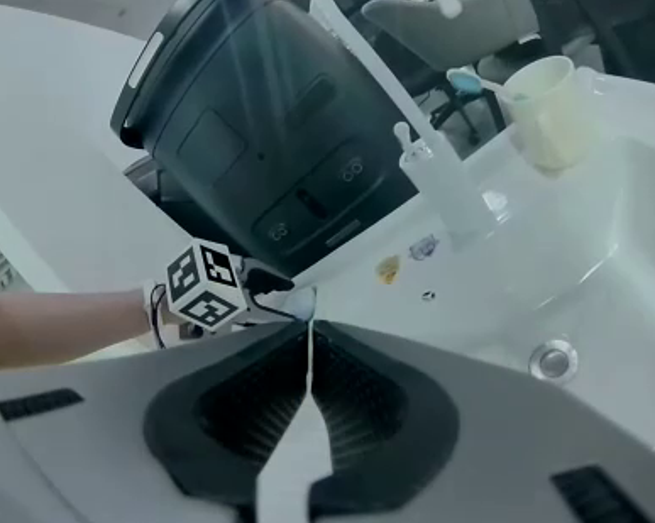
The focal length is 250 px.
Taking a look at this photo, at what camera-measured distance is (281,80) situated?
40.0 cm

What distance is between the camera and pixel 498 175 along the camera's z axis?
10.41 inches

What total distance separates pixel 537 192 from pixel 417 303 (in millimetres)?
175

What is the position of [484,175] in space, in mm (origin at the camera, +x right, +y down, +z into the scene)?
(198, -98, 279)

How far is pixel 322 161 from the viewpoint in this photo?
0.495 meters

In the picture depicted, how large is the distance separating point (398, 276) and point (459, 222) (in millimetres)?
103

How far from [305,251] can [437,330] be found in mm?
439

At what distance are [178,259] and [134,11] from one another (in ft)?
15.700

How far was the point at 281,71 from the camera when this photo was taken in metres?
0.391

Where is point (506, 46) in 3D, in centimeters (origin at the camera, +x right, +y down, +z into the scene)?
(36.9, -39.8, 33.3)

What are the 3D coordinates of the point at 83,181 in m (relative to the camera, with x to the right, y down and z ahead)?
(-0.451, -0.120, 0.346)

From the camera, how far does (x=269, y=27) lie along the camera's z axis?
1.136 feet

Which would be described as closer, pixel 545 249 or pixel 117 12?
pixel 545 249

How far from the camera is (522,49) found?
1.090 ft

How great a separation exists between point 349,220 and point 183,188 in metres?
0.430

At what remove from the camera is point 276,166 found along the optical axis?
505 mm

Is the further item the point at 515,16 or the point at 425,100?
the point at 425,100

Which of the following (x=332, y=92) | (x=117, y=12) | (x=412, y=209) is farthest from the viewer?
(x=117, y=12)

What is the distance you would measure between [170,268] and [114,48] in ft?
9.973

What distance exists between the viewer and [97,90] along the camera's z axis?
130.5cm

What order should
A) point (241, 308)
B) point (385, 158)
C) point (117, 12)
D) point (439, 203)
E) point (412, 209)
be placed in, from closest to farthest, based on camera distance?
point (439, 203)
point (241, 308)
point (412, 209)
point (385, 158)
point (117, 12)

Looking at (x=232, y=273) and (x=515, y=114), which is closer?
(x=515, y=114)

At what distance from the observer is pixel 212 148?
48.6 centimetres
